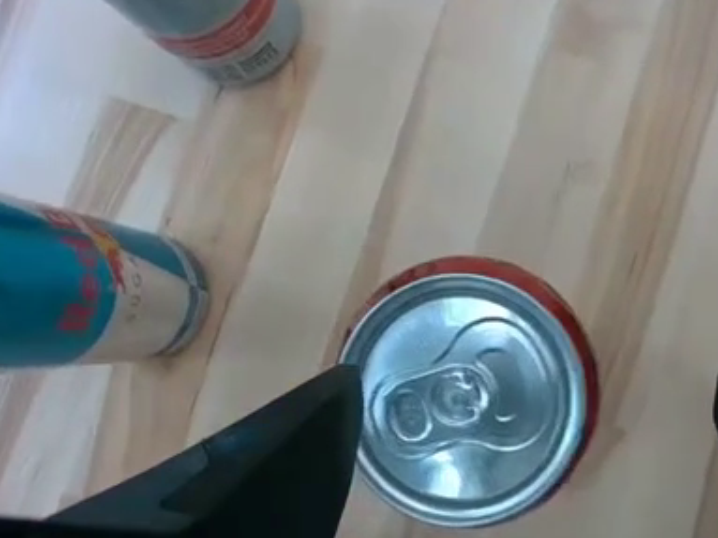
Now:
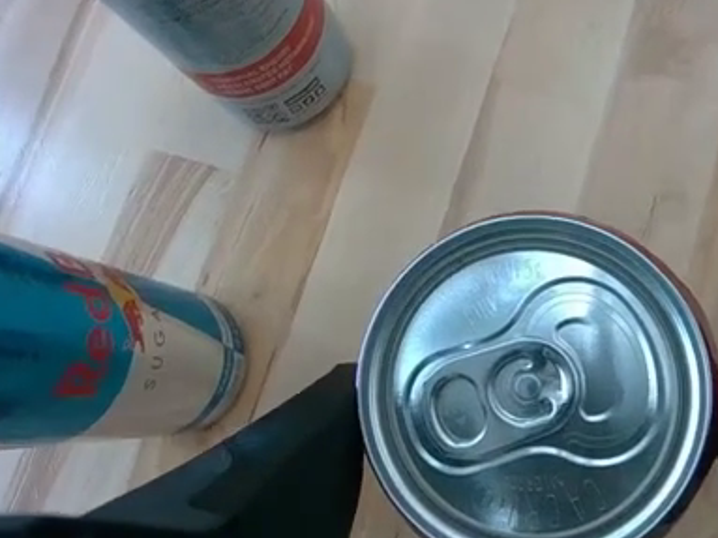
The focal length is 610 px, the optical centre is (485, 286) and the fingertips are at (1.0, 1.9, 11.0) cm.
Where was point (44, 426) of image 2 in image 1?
[48, 354]
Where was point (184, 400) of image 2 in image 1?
[157, 331]
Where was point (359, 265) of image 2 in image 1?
[308, 214]
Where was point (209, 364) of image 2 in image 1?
[177, 300]
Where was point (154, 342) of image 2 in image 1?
[133, 283]
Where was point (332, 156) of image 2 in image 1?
[283, 112]
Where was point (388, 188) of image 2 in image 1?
[335, 147]
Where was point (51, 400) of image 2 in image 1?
[54, 333]
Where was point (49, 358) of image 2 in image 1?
[52, 301]
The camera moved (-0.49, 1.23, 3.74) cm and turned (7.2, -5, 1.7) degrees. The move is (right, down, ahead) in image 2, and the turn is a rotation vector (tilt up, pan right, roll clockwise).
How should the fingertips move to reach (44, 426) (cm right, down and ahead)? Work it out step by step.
Match in image 1: (48, 354)
Lens distortion: small
With the camera's turn undone = (48, 354) rotated by (-7.2, 5, -1.7) degrees = (119, 439)
Disparity in x = 119 - 44 = 75 px
Pixels from centre = 119 - 485 = -366 px
Depth = (focal length * move right - pixels from centre * move ahead) / disparity = (610 * (-0.49) - (-366) * 3.74) / 75 = (-298.9 - (-1368.84)) / 75 = 1069.94 / 75 = 14.3 cm
Right of the camera: about -10.5 cm
Down from the camera: about 3.3 cm
From the fingertips = (right, down, depth) - fingertips = (-10.5, 3.3, 14.3) - (1.0, 1.9, 11.0) = (-11.5, 1.4, 3.3) cm
Between the fingers? no
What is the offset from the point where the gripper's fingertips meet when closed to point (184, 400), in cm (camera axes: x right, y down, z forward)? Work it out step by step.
Match in image 1: (157, 331)
Lens distortion: small
With the camera's turn undone = (157, 331) rotated by (-7.2, 5, -1.7) degrees = (220, 414)
Disparity in x = 220 - 184 = 36 px
Pixels from centre = 220 - 485 = -265 px
Depth = (focal length * move right - pixels from centre * move ahead) / disparity = (610 * (-0.49) - (-265) * 3.74) / 36 = (-298.9 - (-991.1)) / 36 = 692.2 / 36 = 19.2 cm
Right of the camera = (x - centre x) * depth / focal length = (184 - 485) * 19.2 / 610 = -9.5 cm
Down from the camera = (y - centre y) * depth / focal length = (400 - 286) * 19.2 / 610 = 3.6 cm
From the fingertips = (right, down, depth) - fingertips = (-9.5, 3.6, 19.2) - (1.0, 1.9, 11.0) = (-10.5, 1.7, 8.2) cm
Between the fingers? no
